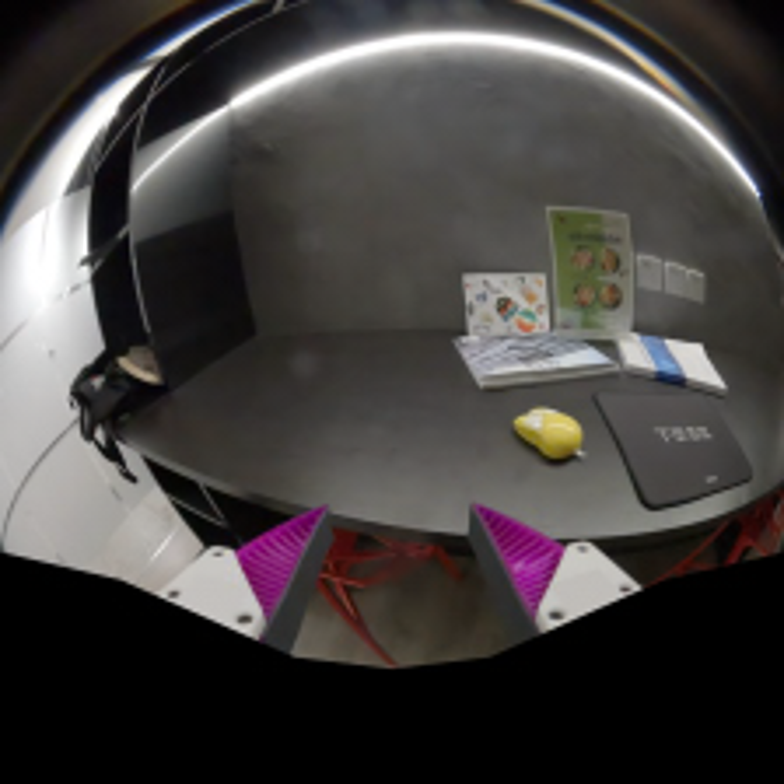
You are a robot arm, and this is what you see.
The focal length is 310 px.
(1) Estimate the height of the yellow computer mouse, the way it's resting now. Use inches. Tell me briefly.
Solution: It's 1.4 inches tall.
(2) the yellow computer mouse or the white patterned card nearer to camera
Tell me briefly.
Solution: The yellow computer mouse, it seems.
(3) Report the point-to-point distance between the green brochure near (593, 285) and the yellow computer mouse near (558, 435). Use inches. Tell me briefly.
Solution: Somewhere around 18.2 inches.
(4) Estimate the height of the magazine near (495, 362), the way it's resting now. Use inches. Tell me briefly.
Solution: I'd say 0.9 inches.
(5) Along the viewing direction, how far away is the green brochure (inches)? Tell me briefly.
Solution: 22.0 inches or so.
